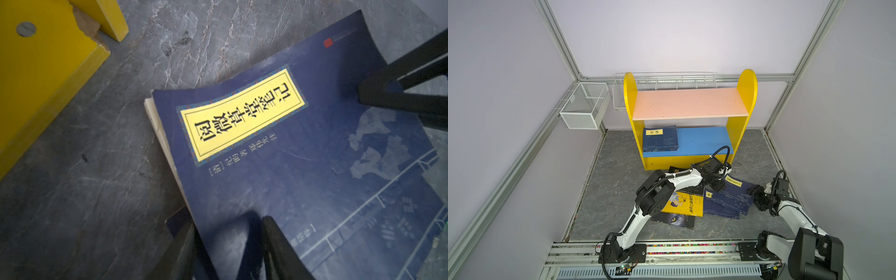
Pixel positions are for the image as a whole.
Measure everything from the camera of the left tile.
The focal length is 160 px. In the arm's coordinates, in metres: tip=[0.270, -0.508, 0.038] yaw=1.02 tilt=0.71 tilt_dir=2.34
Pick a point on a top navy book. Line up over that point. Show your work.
Top navy book: at (290, 157)
Where the gripper would land: (225, 229)
Offset right in the picture: about 0.045 m
Offset up in the picture: about 0.040 m
Picture right, in the arm's axes = (cos(yaw), sin(yaw)) = (cos(1.02), sin(1.02)) = (0.523, 0.852)
Picture up, in the arm's axes = (-sin(yaw), cos(yaw)) = (-0.852, 0.523)
Move = offset right * picture right + offset up * picture up = 0.045 * (0.523, 0.852) + 0.040 * (-0.852, 0.523) = (-0.011, 0.059) m
New position = tip + move = (0.270, -0.508) + (-0.011, 0.059) = (0.259, -0.449) m
Length of the move = sqrt((-0.011)^2 + 0.059^2) = 0.060 m
Lined up already (within 0.02 m)? 0.060 >= 0.02, so no
